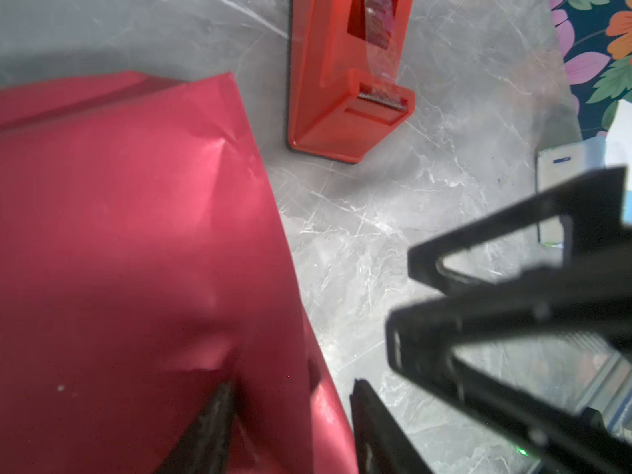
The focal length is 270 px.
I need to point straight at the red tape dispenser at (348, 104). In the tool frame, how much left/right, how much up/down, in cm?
2.7 to the right, 8.5 up
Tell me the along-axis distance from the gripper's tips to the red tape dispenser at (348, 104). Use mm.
83
